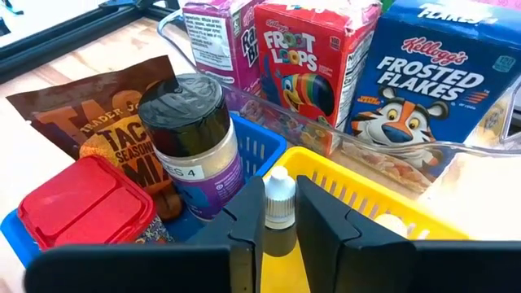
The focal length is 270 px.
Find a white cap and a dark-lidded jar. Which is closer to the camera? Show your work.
White cap: at (279, 184), depth ≈ 10.0 cm
Dark-lidded jar: at (183, 113), depth ≈ 12.6 cm
Comparison: 10.0 < 12.6
Closer: white cap
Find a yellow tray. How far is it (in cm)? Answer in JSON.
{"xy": [368, 196], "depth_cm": 15.9}
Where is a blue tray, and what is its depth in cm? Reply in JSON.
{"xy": [261, 143], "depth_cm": 19.5}
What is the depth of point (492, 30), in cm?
12.6
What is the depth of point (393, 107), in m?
0.176
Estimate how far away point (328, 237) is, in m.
0.067
